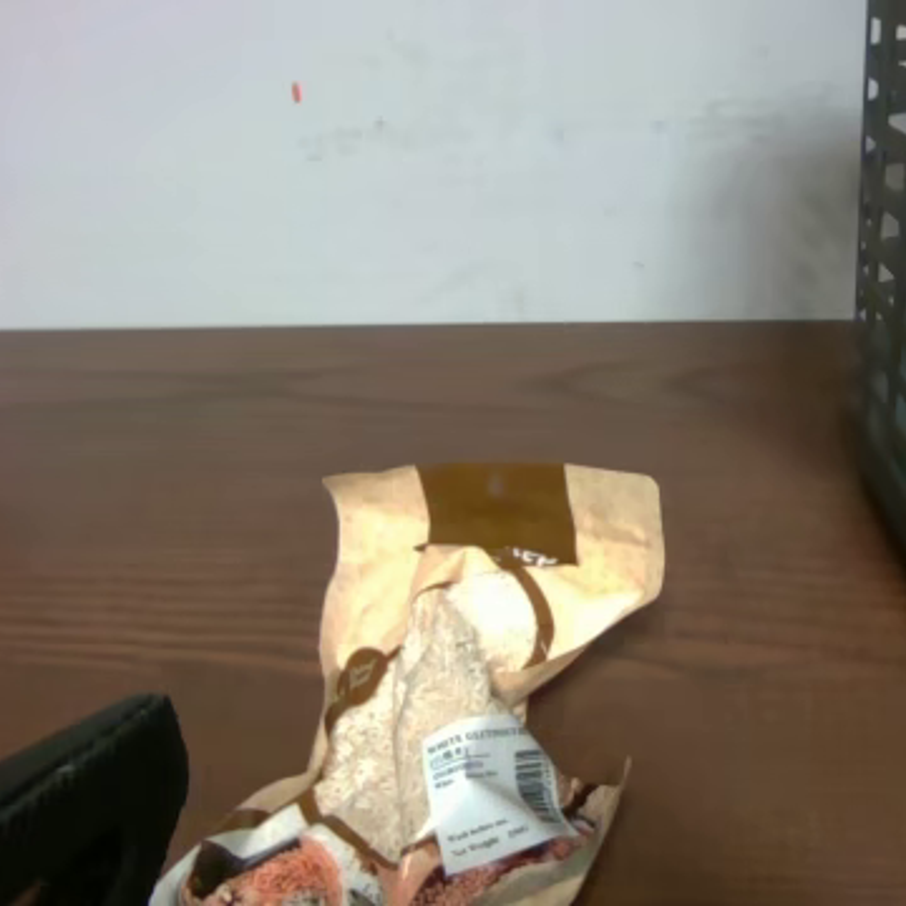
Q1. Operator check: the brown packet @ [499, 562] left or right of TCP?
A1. Pretty sure it's left.

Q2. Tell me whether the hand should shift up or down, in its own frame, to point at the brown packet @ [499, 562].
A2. You'd move down.

